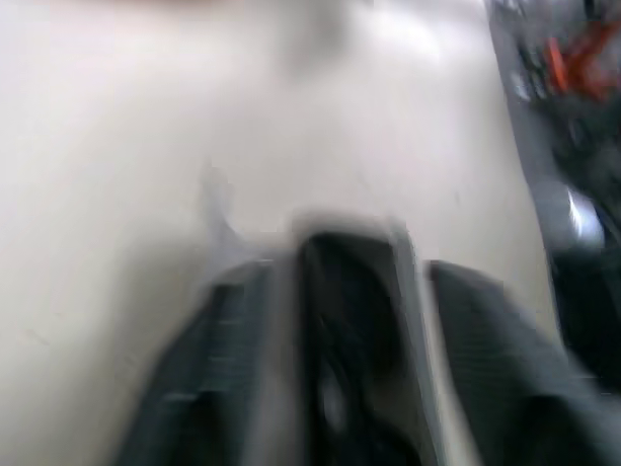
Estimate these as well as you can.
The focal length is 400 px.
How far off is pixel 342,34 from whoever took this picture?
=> 30.3 cm.
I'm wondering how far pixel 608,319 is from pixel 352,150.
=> 27.5 cm.
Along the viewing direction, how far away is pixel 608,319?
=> 32.9 cm.
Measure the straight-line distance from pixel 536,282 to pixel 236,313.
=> 20.6 cm.
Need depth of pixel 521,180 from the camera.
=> 27.0 cm.
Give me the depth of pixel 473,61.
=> 34.0 cm.
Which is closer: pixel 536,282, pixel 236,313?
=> Pixel 236,313.
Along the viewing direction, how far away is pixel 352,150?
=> 23.6 cm.
